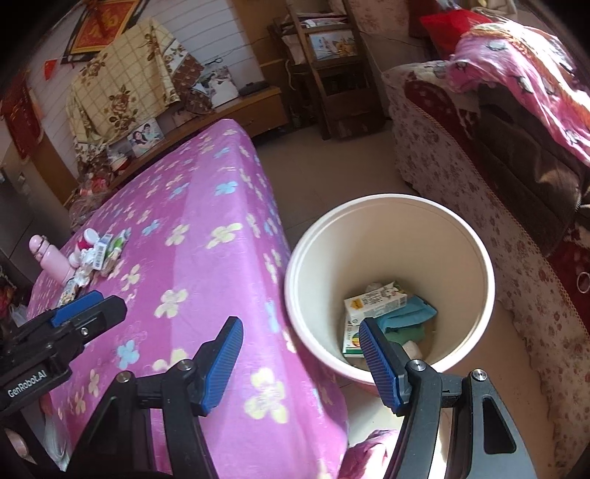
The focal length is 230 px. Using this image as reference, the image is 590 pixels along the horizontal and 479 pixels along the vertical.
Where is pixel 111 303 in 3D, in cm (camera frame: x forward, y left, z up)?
(10.7, 12.1, -2.8)

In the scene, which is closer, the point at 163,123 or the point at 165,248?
the point at 165,248

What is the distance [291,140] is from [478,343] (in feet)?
4.950

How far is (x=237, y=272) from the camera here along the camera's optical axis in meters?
0.197

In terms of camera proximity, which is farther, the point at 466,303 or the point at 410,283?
the point at 410,283

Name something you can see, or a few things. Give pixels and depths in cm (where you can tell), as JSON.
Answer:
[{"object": "floral cloth", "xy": [122, 85]}, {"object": "cartons", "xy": [374, 300], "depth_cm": 41.5}, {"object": "wooden chair", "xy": [332, 74], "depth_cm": 95.2}, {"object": "bucket", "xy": [295, 280], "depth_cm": 28.6}]

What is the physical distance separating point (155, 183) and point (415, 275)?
622mm

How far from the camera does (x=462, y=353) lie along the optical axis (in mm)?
164

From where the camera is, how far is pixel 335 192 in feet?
3.041

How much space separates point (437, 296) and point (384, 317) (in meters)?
0.113

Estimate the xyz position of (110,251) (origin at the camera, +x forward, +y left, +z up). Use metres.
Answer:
(0.274, 0.308, 0.014)

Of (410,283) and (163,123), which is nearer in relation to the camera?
(410,283)

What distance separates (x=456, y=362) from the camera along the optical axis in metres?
0.163

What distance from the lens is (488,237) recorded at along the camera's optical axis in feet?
1.345

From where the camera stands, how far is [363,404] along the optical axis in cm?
43.8

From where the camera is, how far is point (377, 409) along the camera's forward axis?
420mm

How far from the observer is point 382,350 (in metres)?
0.085

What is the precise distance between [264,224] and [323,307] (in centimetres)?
17.1
